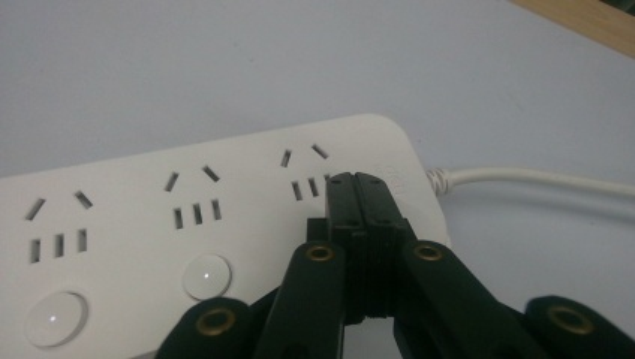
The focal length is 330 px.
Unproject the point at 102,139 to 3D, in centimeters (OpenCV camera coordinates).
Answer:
(-10.6, -1.9, 16.0)

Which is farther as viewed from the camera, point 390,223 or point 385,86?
point 385,86

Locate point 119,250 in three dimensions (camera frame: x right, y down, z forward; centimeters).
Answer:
(-6.8, 2.5, 11.1)

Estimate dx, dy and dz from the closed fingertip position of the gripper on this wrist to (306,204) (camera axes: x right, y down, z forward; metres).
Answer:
(-0.013, 0.003, 0.017)

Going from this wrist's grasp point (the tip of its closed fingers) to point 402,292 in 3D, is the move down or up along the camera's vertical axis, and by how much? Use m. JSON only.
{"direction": "down", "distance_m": 0.018}

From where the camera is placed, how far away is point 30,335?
0.096 metres

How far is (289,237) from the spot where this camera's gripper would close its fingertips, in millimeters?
26

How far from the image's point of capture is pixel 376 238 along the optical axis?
0.250 feet

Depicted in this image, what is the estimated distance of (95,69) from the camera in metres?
0.177

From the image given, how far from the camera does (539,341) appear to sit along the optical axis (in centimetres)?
5.3

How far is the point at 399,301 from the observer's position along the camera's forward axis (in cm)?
7.3

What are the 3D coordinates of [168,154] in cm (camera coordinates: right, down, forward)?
(-6.0, -1.0, 13.2)

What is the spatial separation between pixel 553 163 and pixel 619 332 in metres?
0.176

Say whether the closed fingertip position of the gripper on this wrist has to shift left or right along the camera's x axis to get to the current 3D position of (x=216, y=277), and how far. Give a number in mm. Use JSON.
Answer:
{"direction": "left", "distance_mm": 43}

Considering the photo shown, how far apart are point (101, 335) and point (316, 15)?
0.695 feet

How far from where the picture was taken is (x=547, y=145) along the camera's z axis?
0.201 m

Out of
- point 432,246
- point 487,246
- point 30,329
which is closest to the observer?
point 432,246

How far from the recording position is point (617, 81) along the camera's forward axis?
23.5cm

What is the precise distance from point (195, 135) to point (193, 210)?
6.1cm

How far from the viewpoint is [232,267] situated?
11.4cm

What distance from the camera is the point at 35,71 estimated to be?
171 mm

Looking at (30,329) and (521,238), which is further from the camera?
(521,238)

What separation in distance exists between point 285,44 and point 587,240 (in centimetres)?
20.7

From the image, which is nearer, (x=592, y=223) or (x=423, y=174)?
(x=423, y=174)

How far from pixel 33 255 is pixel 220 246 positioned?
0.061 meters

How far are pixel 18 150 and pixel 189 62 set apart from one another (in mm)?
93

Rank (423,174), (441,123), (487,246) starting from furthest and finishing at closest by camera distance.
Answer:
(441,123), (487,246), (423,174)
